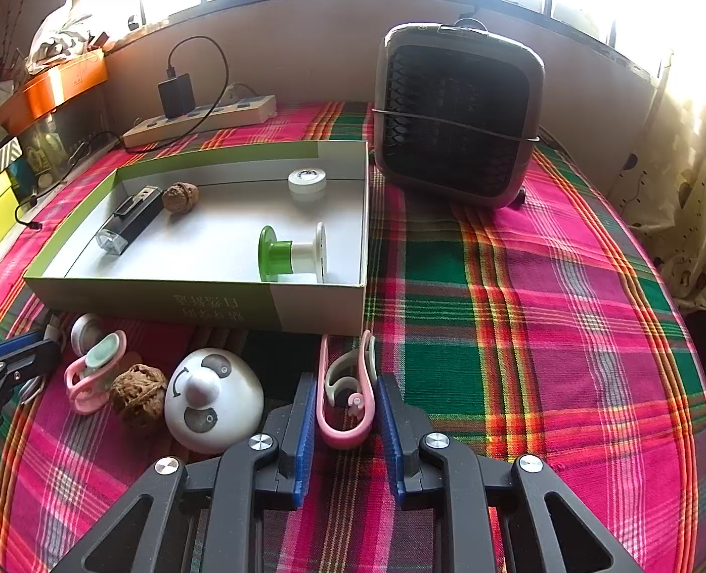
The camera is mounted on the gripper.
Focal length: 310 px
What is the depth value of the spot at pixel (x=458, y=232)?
196 mm
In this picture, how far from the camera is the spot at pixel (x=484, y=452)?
107 mm
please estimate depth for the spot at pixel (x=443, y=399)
124 mm
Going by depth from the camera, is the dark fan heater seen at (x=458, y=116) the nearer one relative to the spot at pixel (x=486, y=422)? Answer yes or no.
no
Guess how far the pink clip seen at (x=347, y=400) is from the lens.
118 mm
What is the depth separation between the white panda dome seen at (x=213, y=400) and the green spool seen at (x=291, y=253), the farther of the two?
47 mm
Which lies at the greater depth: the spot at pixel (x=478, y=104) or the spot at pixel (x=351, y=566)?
the spot at pixel (x=478, y=104)
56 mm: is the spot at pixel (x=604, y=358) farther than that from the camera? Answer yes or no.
yes
